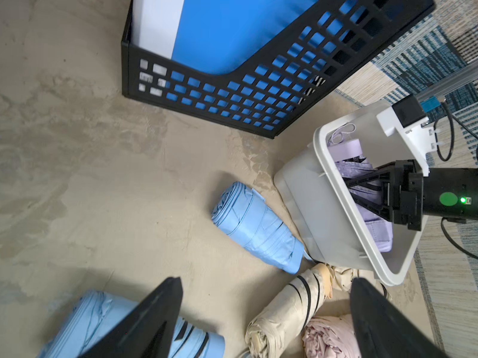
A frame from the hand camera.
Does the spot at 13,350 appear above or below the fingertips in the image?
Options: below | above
below
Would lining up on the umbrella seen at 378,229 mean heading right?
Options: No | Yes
Yes
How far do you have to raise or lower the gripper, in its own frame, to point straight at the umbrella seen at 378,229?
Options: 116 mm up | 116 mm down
116 mm down
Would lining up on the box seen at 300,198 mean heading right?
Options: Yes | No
Yes
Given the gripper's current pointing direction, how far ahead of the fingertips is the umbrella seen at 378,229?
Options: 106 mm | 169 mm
169 mm
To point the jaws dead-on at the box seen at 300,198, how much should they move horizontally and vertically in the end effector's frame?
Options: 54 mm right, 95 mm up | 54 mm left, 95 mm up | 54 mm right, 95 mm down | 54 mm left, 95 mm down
54 mm right, 95 mm down
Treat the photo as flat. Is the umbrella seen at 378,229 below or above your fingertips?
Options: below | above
above
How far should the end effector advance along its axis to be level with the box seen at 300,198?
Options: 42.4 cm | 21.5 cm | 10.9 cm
21.5 cm
